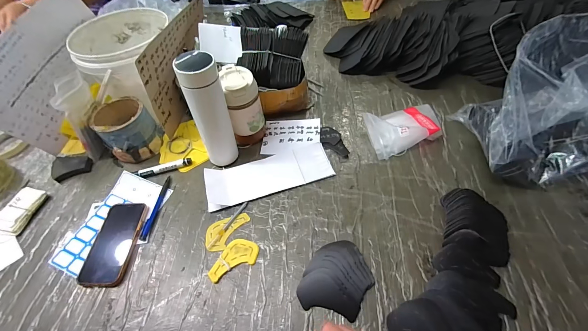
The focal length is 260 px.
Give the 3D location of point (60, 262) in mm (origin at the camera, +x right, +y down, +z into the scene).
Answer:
(-406, 168, 460)

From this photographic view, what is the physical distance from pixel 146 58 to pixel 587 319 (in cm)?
79.7

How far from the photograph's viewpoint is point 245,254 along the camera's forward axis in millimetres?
446

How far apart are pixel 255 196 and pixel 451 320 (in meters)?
0.366

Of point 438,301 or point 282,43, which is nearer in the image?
point 438,301

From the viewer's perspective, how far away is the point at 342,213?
0.485 m

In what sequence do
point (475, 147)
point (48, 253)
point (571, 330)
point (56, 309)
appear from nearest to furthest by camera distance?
point (571, 330)
point (56, 309)
point (48, 253)
point (475, 147)

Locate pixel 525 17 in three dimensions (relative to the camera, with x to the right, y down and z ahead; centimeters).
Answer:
(57.0, -36.4, 64.9)

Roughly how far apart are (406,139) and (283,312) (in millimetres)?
409

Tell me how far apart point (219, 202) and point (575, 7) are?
895 mm

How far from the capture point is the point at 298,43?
59.1 cm

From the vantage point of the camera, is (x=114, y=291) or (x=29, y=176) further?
(x=29, y=176)

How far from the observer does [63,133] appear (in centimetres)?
60.5

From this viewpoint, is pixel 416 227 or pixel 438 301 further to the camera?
pixel 416 227

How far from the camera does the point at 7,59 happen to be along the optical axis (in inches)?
19.91

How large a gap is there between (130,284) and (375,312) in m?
0.390

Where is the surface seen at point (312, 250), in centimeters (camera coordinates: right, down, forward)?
(3.1, 14.4, 44.8)

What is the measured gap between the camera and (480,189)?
500mm

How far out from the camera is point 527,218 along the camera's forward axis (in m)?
0.458

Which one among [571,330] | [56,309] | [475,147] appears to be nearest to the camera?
[571,330]

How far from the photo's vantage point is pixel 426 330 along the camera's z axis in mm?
357

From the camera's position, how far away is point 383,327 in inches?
14.63

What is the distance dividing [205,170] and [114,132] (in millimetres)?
198
